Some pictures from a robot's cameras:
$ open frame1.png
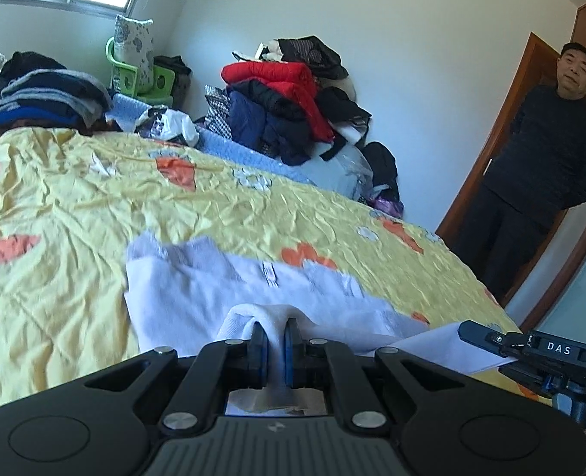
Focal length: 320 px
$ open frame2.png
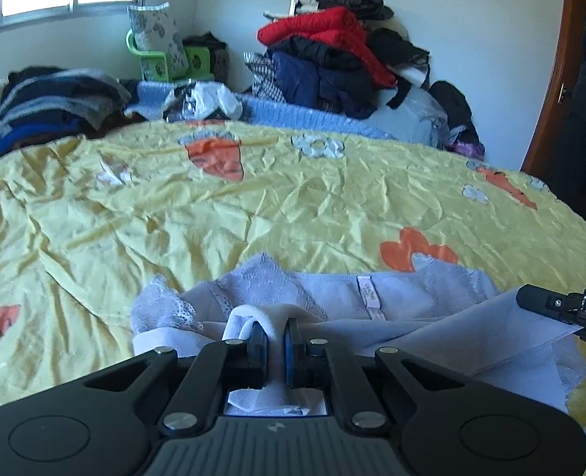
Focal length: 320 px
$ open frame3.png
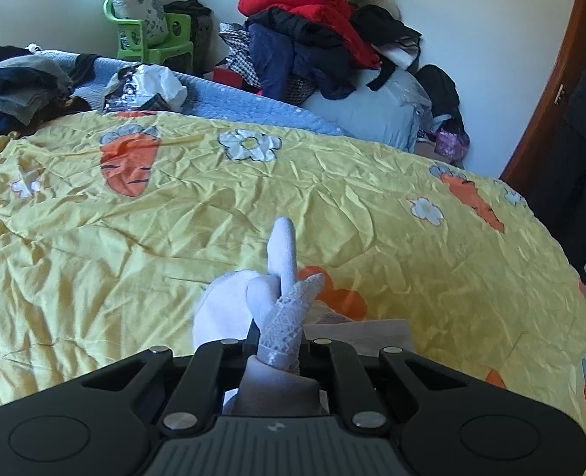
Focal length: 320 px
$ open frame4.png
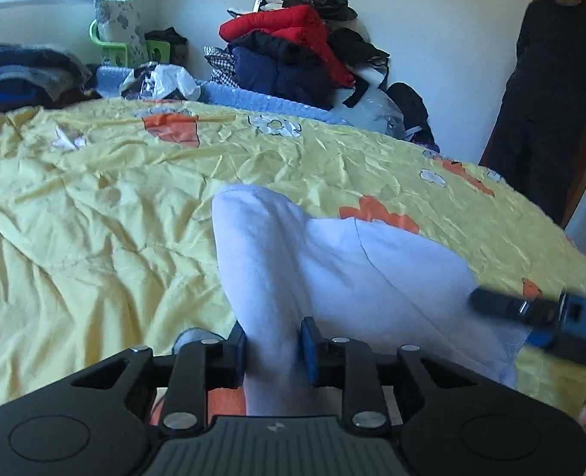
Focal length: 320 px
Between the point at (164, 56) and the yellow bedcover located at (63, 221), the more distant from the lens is the point at (164, 56).
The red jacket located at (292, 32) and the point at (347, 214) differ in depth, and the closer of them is the point at (347, 214).
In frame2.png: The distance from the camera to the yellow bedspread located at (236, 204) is 353 mm.
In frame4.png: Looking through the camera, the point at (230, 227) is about 195 mm away.
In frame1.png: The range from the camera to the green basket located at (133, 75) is 1618 mm.
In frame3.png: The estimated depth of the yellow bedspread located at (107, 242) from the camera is 278 mm.
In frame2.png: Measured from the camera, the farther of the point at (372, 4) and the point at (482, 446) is the point at (372, 4).
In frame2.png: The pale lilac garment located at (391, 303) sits 259 mm from the camera.
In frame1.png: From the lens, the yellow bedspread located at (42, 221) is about 305 mm away.
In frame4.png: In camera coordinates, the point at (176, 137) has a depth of 388 mm.
